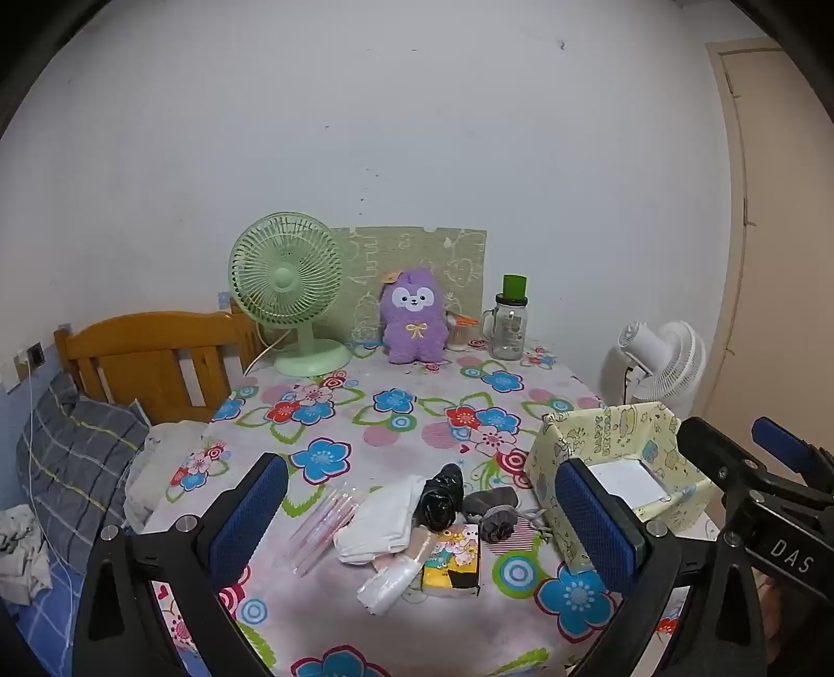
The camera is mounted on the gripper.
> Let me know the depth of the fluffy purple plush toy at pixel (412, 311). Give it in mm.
676 millimeters
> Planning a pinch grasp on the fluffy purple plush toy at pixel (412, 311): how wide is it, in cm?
14.1 centimeters
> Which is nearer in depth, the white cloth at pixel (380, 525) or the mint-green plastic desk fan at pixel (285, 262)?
The white cloth
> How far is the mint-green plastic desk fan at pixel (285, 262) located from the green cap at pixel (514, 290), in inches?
18.2 inches
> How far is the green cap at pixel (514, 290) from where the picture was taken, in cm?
65.8 centimeters
